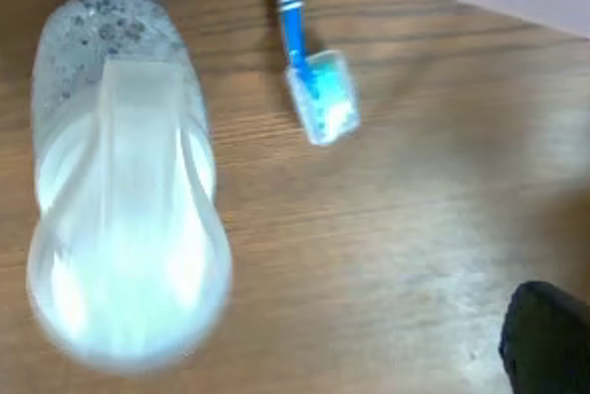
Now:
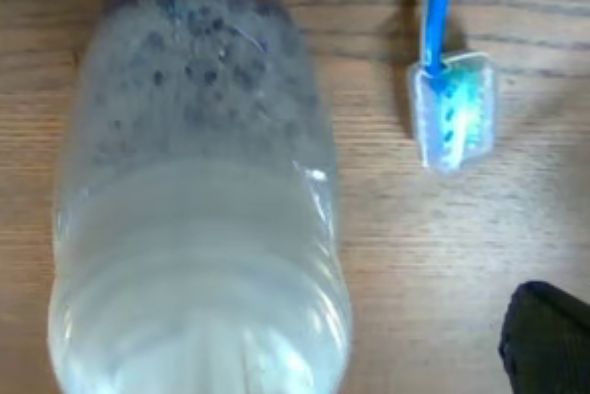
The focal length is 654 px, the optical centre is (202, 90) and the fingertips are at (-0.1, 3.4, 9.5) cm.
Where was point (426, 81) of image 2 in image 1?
[297, 77]
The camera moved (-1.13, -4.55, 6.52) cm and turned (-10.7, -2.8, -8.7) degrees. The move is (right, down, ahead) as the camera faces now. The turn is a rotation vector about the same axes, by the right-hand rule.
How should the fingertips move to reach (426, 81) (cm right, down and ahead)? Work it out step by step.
In image 1: (297, 77)
Lens distortion: small
Corrected for the turn = (297, 77) rotated by (10.7, 2.8, 8.7) degrees = (342, -30)
Shift in y = -30 - 81 = -111 px
Pixels from centre = -30 - 90 = -120 px
Depth = (focal length * move down - pixels from centre * move ahead) / shift = (654 * (-4.55) - (-120) * 6.52) / (-111) = (-2975.7 - (-782.4)) / (-111) = -2193.3 / (-111) = 19.8 cm
Right of the camera = (x - centre x) * depth / focal length = (426 - 202) * 19.8 / 654 = 6.8 cm
Down from the camera = (y - centre y) * depth / focal length = (81 - 90) * 19.8 / 654 = -0.3 cm
Offset = (right, down, depth) - fingertips = (6.8, -0.3, 19.8) - (-0.1, 3.4, 9.5) = (6.9, -3.7, 10.3) cm
Would closing now pinch that exact spot? no
